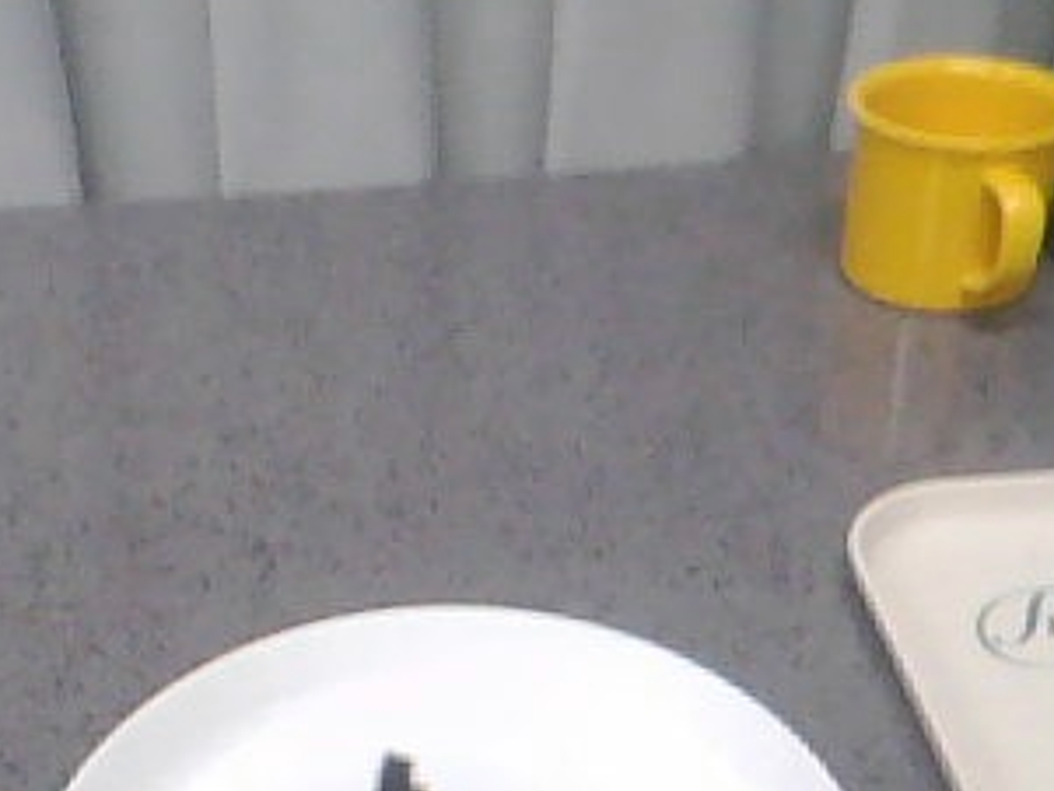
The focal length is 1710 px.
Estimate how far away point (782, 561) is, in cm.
49.6
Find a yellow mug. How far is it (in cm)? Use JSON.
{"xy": [961, 145], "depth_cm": 56.2}
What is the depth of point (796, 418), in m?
0.557
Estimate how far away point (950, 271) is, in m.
0.592
